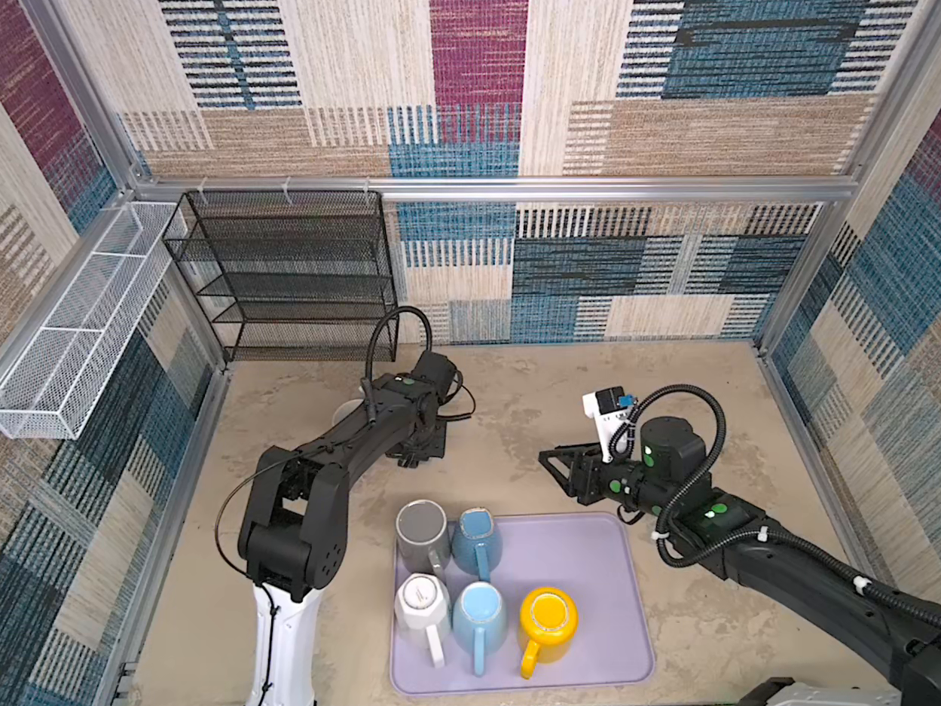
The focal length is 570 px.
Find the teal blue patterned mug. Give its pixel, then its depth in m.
(476, 545), 0.848 m
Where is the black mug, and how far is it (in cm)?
(447, 389), 84.7 cm
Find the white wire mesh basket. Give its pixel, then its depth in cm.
(62, 373), 73.3 cm
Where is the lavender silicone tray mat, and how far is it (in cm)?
(566, 606), 78.3 cm
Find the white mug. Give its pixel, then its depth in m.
(422, 609), 0.769 m
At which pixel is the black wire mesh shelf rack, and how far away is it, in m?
(279, 275), 1.122 m
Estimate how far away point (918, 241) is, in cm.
84.4
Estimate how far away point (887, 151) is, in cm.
90.5
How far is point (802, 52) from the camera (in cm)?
82.5
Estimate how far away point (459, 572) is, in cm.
91.5
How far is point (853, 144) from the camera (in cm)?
93.1
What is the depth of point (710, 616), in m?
0.870
